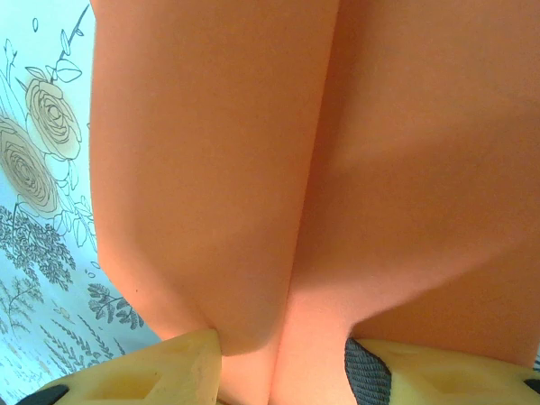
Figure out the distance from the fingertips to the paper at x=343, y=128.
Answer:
5.8 cm
